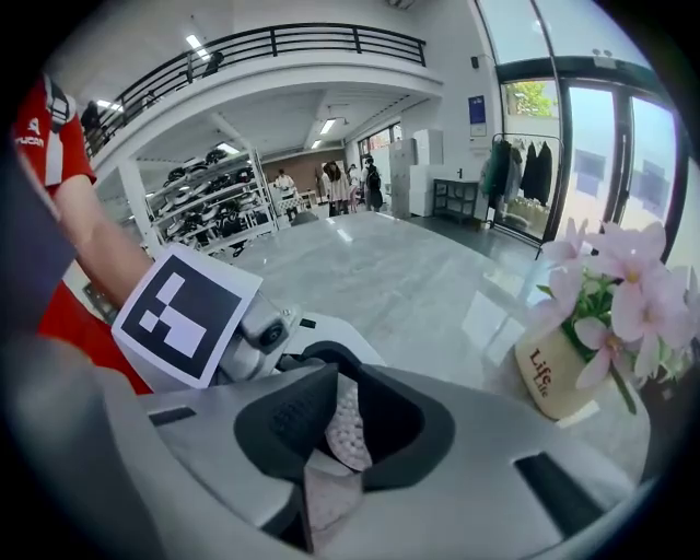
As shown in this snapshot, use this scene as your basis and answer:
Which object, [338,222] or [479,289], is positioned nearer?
[479,289]

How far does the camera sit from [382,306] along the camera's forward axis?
26.1 cm

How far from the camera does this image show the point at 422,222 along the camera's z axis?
247.3cm

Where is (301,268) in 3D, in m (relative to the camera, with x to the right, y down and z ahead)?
(-0.125, -0.022, 0.403)

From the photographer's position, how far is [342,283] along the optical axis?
1.070 ft

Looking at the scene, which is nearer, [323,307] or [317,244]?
[323,307]

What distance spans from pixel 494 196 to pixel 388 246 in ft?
7.51

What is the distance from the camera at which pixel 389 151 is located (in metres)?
2.93

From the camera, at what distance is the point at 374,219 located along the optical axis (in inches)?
26.80

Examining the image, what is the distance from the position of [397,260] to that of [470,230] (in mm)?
2358

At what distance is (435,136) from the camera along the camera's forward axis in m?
2.01

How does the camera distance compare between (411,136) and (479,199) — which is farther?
(411,136)

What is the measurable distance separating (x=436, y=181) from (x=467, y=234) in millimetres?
1081

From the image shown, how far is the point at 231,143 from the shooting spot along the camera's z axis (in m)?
2.31

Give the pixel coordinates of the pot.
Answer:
(558, 377)

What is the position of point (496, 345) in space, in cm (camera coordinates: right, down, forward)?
(19.1, 9.0, 16.5)

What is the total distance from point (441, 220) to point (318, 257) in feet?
8.83

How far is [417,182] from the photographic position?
2.52 meters
